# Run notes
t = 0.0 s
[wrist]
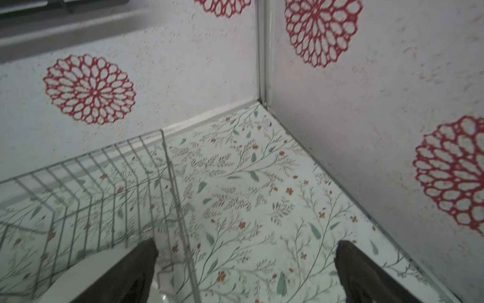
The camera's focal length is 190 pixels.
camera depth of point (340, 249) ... 9.2 centimeters
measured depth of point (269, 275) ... 33.6 centimeters
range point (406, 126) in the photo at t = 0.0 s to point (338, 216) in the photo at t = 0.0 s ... 19.7 centimeters
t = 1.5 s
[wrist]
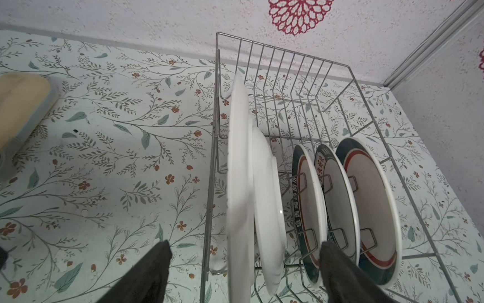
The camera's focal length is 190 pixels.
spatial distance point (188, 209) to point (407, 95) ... 80.9 centimeters
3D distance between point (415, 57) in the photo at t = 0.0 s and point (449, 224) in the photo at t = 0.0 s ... 25.7 centimeters
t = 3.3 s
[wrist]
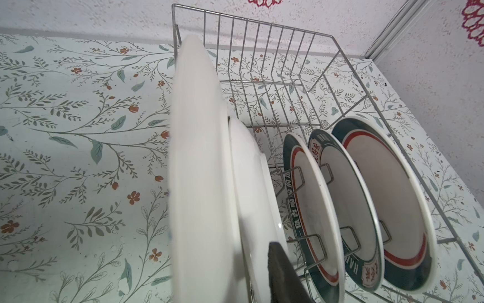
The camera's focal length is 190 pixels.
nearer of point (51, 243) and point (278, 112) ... Point (51, 243)
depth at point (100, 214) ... 25.2 centimeters
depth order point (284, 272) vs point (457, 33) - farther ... Point (457, 33)
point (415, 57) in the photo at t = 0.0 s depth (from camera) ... 25.2 centimeters
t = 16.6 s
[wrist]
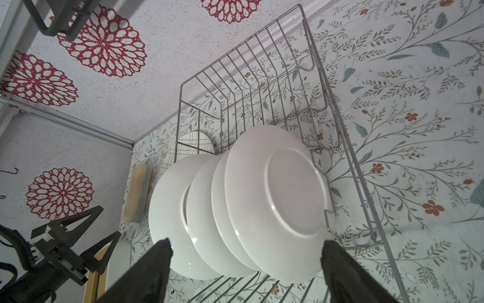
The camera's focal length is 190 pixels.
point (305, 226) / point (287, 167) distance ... 7.1 centimeters
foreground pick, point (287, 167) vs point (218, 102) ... Point (287, 167)
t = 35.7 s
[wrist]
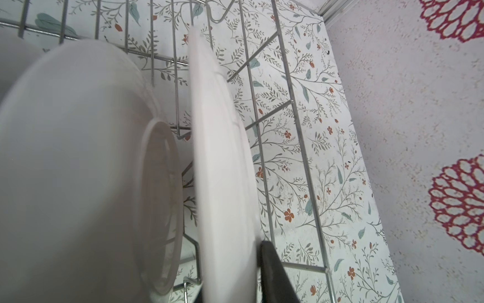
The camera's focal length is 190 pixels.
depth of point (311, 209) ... 31.7 centimeters
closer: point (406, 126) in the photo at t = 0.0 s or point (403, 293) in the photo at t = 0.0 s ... Point (403, 293) in the photo at t = 0.0 s
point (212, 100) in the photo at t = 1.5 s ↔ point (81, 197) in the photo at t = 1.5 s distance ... 29.6 centimeters
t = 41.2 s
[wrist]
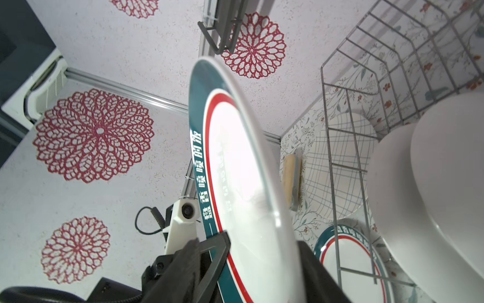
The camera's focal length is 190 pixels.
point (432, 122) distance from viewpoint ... 16.1 centimeters
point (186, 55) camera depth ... 63.0 centimeters
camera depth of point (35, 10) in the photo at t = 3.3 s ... 36.2 centimeters
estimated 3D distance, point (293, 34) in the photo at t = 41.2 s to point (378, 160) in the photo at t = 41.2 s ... 45.3 centimeters
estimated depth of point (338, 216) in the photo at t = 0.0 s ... 38.5 centimeters
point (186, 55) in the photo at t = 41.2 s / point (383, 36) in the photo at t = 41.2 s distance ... 56.6 centimeters
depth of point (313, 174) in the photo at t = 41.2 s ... 56.1 centimeters
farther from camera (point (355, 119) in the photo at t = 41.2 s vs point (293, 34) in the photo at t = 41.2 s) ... Point (293, 34) in the photo at t = 41.2 s
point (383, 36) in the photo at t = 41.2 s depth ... 42.8 centimeters
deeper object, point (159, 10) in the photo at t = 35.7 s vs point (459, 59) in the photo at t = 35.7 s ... Point (459, 59) in the photo at t = 35.7 s
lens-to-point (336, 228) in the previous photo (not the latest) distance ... 33.6 centimeters
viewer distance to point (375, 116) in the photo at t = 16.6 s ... 31.1 centimeters
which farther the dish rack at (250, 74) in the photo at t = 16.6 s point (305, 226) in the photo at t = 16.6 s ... The dish rack at (250, 74) in the photo at t = 16.6 s
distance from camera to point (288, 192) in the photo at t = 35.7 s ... 30.1 centimeters
